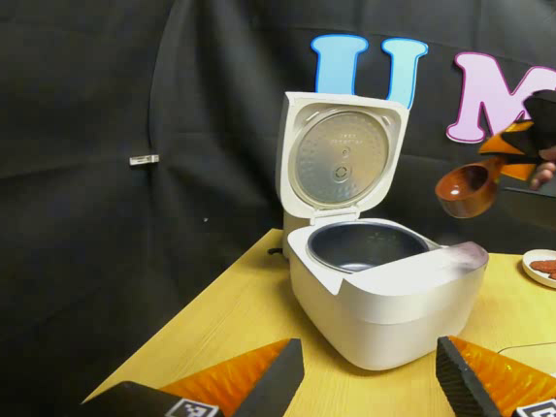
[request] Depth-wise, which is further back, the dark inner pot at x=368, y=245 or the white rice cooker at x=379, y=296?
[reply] That would be the dark inner pot.
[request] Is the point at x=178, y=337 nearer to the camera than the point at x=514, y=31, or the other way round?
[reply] The point at x=178, y=337, by the look of it.
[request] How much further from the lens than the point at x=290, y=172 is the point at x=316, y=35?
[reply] It's 0.230 m deeper.
